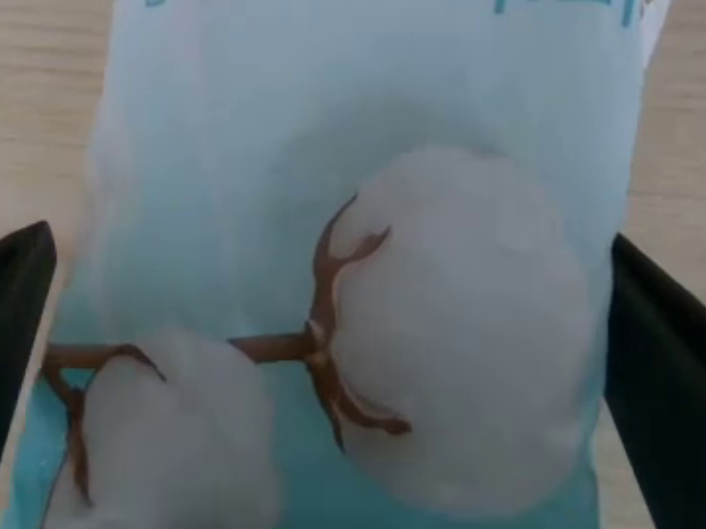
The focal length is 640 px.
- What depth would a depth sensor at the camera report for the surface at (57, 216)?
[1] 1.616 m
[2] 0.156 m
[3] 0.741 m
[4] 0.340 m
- [2]
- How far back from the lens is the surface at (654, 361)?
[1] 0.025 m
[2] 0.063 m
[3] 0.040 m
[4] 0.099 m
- [4]
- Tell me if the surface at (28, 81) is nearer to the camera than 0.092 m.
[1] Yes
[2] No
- [2]
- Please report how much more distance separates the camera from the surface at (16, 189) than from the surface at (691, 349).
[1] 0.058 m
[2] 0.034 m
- [1]
